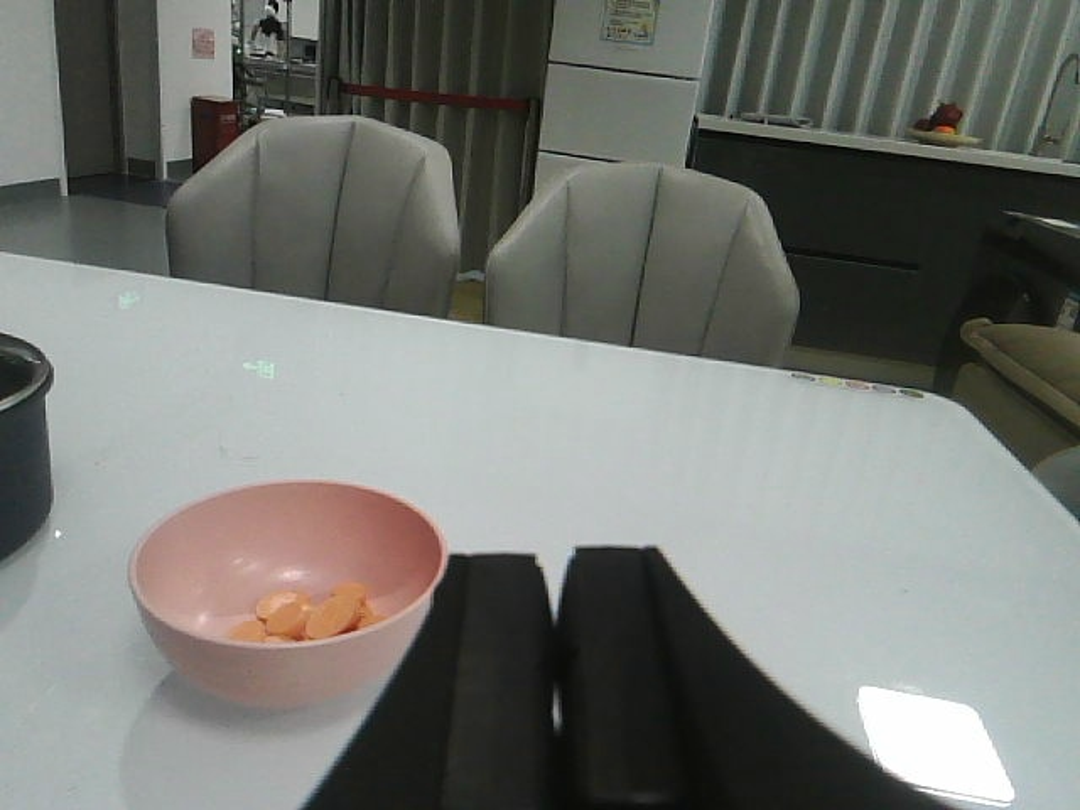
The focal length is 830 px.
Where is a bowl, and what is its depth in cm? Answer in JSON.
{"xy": [245, 544], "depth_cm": 41.3}
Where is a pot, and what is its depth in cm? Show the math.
Position in the image: (36, 496)
Edge pixels: (26, 540), (27, 343)
Size in pixels = sqrt((27 - 26)^2 + (540 - 343)^2) = 197 px
True size ≈ 11.3 cm
Depth = focal length * true size / size in pixels = 830 * 11.3 / 197 = 47.6 cm
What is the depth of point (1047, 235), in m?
1.744
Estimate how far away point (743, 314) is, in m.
1.233
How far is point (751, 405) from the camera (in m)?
0.785
